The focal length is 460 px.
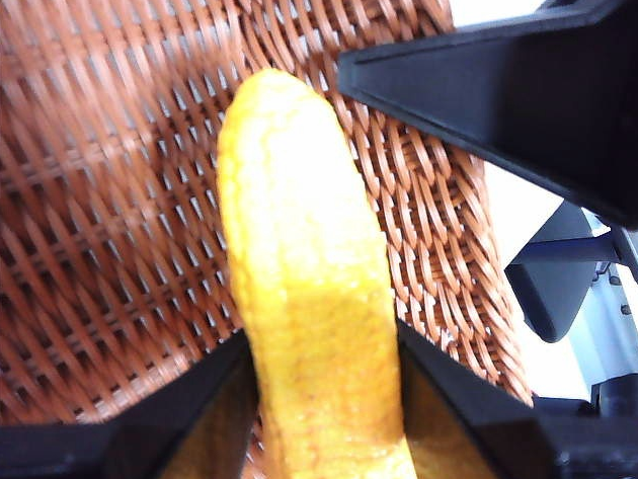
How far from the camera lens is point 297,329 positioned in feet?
0.35

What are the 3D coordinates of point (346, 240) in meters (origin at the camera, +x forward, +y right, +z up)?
(0.108, 0.007, 0.000)

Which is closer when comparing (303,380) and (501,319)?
(303,380)

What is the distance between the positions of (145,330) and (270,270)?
0.07 meters

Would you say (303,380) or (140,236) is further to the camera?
(140,236)

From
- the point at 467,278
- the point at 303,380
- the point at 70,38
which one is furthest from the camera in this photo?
the point at 467,278

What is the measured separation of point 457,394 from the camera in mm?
87

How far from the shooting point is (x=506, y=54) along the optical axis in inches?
5.43

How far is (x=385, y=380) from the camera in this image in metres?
0.11

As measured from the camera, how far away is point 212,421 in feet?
0.29

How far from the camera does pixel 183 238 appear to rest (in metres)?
0.16

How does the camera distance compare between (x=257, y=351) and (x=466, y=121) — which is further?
(x=466, y=121)

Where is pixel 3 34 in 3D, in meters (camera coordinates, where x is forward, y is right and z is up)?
(0.123, -0.084, 0.055)

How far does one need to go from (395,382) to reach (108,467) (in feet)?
0.24

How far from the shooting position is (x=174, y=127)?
0.504ft

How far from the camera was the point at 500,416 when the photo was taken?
7.9cm

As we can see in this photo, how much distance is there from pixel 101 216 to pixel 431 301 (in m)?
0.14

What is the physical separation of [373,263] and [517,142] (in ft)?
0.24

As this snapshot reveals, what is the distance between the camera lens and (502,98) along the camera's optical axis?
0.14 meters

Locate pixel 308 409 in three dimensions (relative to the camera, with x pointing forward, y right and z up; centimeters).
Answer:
(11.0, -0.3, -4.1)

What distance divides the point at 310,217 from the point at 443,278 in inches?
4.42

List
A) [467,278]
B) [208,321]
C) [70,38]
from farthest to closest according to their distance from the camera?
[467,278]
[208,321]
[70,38]

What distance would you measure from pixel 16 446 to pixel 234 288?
0.198 feet
